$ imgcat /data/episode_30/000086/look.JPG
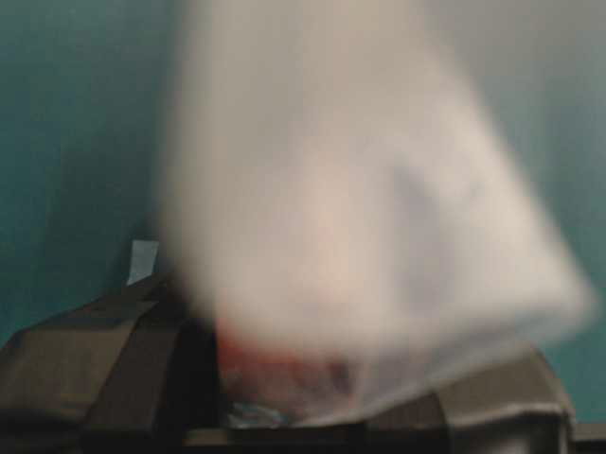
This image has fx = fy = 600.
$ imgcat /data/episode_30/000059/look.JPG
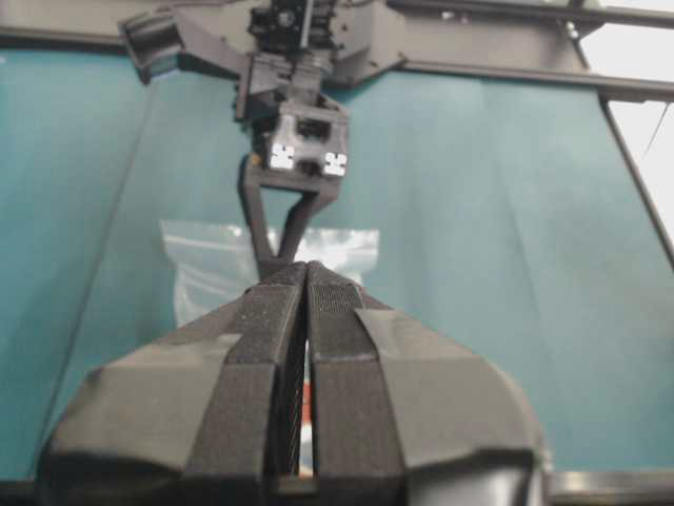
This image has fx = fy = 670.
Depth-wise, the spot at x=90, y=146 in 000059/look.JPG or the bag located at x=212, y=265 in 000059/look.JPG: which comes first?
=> The bag located at x=212, y=265 in 000059/look.JPG
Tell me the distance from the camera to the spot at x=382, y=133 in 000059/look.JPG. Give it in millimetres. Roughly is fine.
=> 609 mm
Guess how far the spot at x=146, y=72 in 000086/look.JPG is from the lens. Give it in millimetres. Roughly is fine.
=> 178 mm
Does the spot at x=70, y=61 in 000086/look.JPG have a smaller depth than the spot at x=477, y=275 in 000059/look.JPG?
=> Yes
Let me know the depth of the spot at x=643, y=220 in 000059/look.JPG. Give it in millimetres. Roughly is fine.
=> 548 mm
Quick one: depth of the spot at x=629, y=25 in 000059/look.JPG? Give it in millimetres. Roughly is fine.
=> 823 mm
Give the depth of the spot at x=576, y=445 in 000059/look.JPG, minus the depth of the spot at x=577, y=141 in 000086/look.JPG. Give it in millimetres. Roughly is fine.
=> 216 mm
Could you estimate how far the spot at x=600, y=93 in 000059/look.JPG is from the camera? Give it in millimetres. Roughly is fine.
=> 705 mm
